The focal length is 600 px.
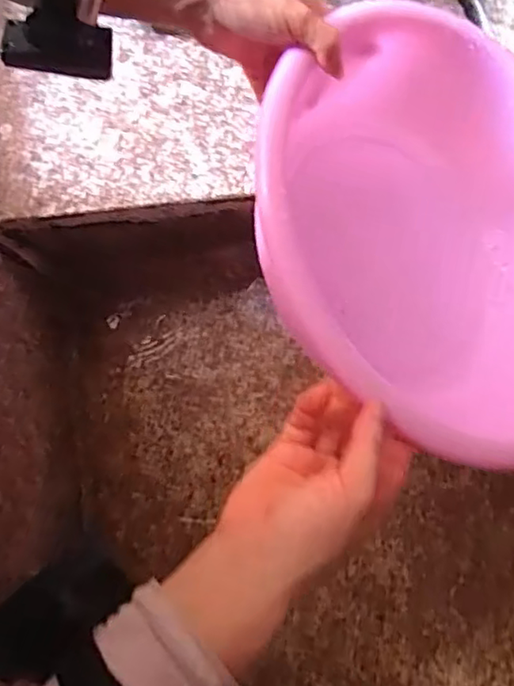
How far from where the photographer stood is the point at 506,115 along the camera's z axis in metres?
0.482

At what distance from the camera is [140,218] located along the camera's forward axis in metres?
0.575

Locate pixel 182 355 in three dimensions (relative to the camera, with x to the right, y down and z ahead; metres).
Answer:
(-0.082, 0.002, 0.696)

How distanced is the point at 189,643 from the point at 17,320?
1.293 ft

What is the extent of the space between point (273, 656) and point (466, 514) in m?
0.228

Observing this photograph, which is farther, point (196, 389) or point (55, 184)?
point (196, 389)

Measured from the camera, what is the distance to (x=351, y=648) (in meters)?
0.646

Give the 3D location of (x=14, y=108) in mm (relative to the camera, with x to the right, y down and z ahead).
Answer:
(-233, -232, 555)

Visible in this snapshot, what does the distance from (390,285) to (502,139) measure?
0.174 metres

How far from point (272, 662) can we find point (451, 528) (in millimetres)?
211

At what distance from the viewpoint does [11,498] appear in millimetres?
526

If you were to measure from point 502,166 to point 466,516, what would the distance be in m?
0.350

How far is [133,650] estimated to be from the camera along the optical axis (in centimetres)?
28.1

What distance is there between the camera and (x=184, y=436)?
684mm

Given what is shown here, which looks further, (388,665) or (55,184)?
(388,665)

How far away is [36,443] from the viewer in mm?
584

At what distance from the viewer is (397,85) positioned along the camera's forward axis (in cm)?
48.6

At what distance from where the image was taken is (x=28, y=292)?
0.612 meters

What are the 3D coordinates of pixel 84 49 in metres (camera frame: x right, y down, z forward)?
(-0.113, -0.196, 0.369)

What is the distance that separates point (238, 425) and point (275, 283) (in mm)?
269
